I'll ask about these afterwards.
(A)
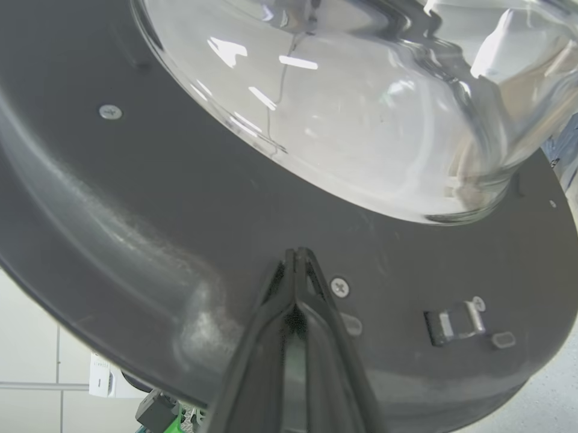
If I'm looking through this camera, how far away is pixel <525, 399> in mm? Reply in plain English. The range from the camera to pixel <525, 399> is 447mm.
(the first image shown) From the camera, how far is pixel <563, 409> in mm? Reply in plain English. The camera's distance to pixel <563, 409> comes out to 400mm.
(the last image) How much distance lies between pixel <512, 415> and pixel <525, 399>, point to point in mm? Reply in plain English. The distance of pixel <512, 415> from pixel <525, 399> is about 37mm.
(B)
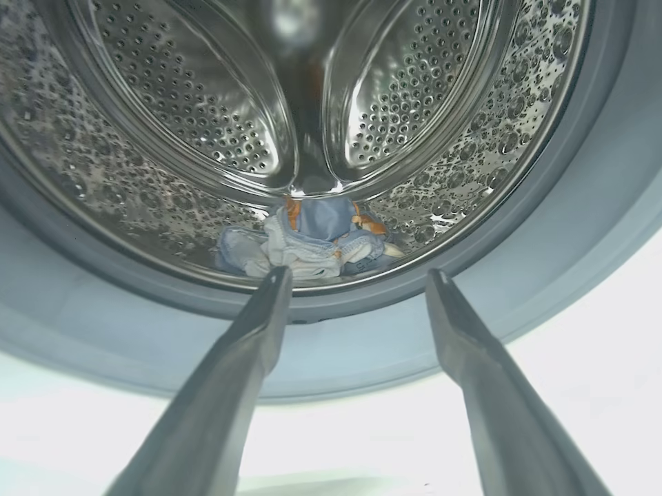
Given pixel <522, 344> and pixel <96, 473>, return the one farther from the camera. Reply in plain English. In terms of distance to the camera, between pixel <522, 344> and pixel <96, 473> the larger belongs to pixel <96, 473>.
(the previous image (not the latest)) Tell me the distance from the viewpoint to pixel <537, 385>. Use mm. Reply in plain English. Pixel <537, 385> appears at a camera distance of 439mm.
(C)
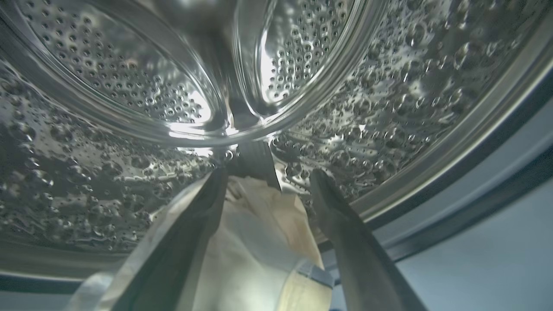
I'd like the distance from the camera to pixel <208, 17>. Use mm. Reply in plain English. Pixel <208, 17> lies at roughly 283mm from the camera.
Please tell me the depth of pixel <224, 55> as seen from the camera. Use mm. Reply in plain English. Measured from the camera, pixel <224, 55> is 321mm away.
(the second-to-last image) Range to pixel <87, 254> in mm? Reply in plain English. The depth of pixel <87, 254> is 220mm.
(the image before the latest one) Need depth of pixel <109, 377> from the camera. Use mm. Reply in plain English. Pixel <109, 377> appears at a camera distance of 207mm.
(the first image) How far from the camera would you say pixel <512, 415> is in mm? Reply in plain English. The estimated depth of pixel <512, 415> from the camera is 456mm.
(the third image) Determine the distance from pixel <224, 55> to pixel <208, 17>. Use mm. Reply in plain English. The real-world distance between pixel <224, 55> and pixel <208, 17> is approximately 54mm.
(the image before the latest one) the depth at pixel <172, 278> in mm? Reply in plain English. The range from the camera to pixel <172, 278> is 264mm.
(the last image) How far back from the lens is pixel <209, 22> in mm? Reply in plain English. The distance between the lens and pixel <209, 22> is 289mm.
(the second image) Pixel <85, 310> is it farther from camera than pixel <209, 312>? No.
